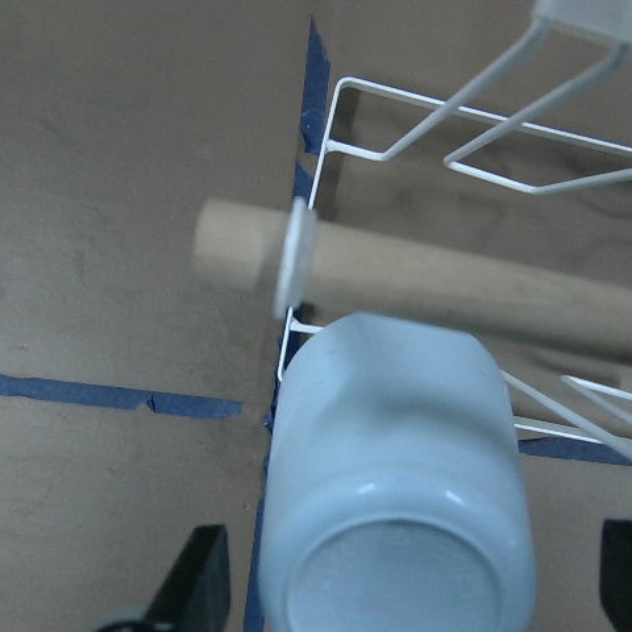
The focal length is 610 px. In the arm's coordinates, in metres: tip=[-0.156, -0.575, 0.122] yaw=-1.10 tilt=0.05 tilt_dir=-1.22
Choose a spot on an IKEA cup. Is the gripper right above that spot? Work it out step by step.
IKEA cup: at (396, 528)
Going straight down, the gripper lands at: (412, 541)
Error right in the image ≈ -0.008 m
Error up in the image ≈ 0.022 m
Image right, in the arm's axes = (cos(yaw), sin(yaw)) = (cos(-1.10), sin(-1.10)) = (0.454, -0.891)
Image up, in the arm's axes = (-sin(yaw), cos(yaw)) = (0.891, 0.454)
Move = error right × image right + error up × image up = -0.008 × (0.454, -0.891) + 0.022 × (0.891, 0.454) = (0.016, 0.017) m
Goal = tip + move = (-0.156, -0.575) + (0.016, 0.017) = (-0.140, -0.558) m
Distance to move = √(0.016² + 0.017²) = 0.023 m
Lined up (within 0.02 m)? 0.023 ≥ 0.02, so no
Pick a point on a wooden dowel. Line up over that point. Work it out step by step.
Wooden dowel: at (469, 282)
Going straight down, the gripper lands at: (412, 541)
Error right in the image ≈ 0.003 m
Error up in the image ≈ 0.069 m
Image right, in the arm's axes = (cos(yaw), sin(yaw)) = (cos(-1.10), sin(-1.10)) = (0.454, -0.891)
Image up, in the arm's axes = (-sin(yaw), cos(yaw)) = (0.891, 0.454)
Move = error right × image right + error up × image up = 0.003 × (0.454, -0.891) + 0.069 × (0.891, 0.454) = (0.063, 0.029) m
Goal = tip + move = (-0.156, -0.575) + (0.063, 0.029) = (-0.093, -0.546) m
Distance to move = √(0.063² + 0.029²) = 0.069 m
Lined up already (within 0.02 m)? 0.069 ≥ 0.02, so no
